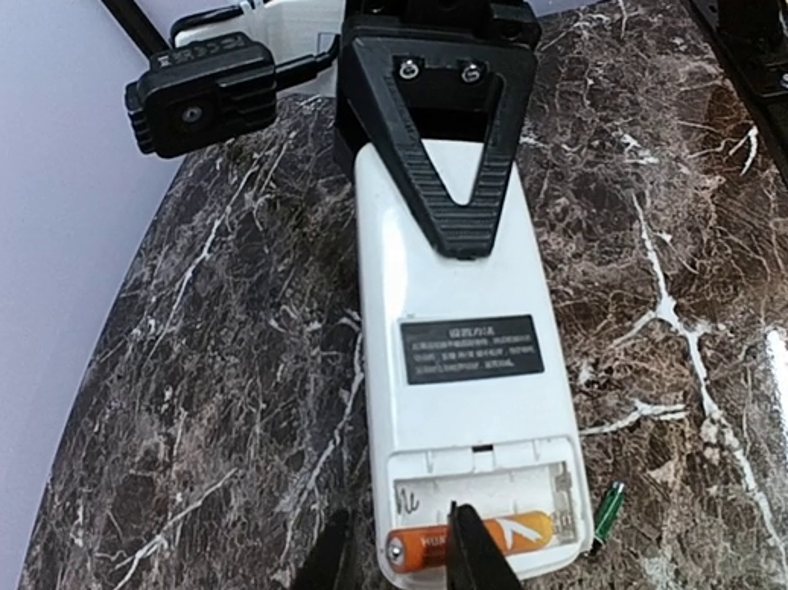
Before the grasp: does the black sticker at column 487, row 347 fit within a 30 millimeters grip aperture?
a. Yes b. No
a.
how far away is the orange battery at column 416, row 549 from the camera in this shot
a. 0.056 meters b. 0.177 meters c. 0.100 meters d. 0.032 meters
c.
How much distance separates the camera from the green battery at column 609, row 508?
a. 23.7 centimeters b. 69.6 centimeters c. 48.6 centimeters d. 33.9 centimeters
a.
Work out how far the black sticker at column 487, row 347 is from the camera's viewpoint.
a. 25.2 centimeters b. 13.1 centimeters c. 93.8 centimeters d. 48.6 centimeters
b.
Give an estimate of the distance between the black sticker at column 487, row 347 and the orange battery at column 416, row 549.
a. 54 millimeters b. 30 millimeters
a.
